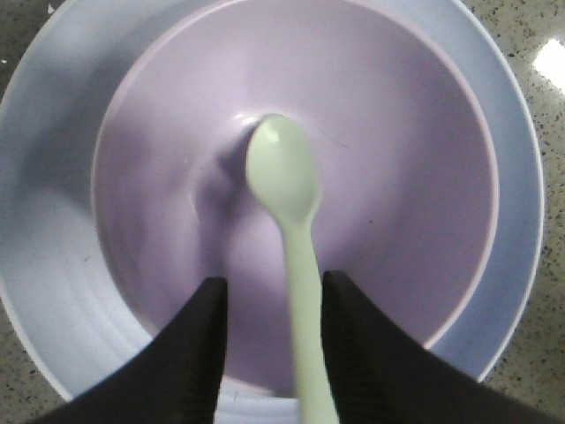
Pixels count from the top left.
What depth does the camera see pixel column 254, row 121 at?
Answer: 18.6 cm
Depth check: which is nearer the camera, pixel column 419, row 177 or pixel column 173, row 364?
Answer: pixel column 173, row 364
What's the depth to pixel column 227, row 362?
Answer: 14.4 cm
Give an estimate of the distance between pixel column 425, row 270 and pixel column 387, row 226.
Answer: 2.6 cm
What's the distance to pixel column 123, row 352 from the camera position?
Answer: 17.0 cm
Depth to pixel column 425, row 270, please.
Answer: 16.6 cm
